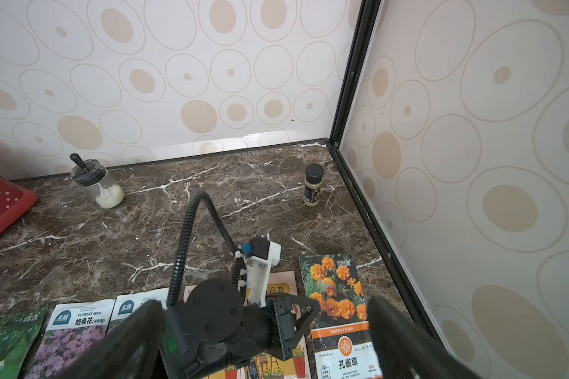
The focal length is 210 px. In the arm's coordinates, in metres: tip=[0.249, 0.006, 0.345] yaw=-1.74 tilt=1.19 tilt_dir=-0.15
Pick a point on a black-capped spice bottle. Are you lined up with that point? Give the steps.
Black-capped spice bottle: at (315, 170)
Spot straight below the gripper: (274, 367)
Error right in the picture ≈ 0.096 m
Error up in the picture ≈ 0.312 m
Picture right, in the arm's axes = (cos(yaw), sin(yaw)) = (cos(-1.74), sin(-1.74)) = (-0.168, -0.986)
Picture up, in the arm's axes = (-sin(yaw), cos(yaw)) = (0.986, -0.168)
Move = error right × picture right + error up × picture up = 0.096 × (-0.168, -0.986) + 0.312 × (0.986, -0.168) = (0.292, -0.147) m
Target = tip + move = (0.249, 0.006) + (0.292, -0.147) = (0.541, -0.141) m
Distance to move = √(0.292² + (-0.147)²) = 0.327 m
Lined up (within 0.02 m)? 0.327 ≥ 0.02, so no
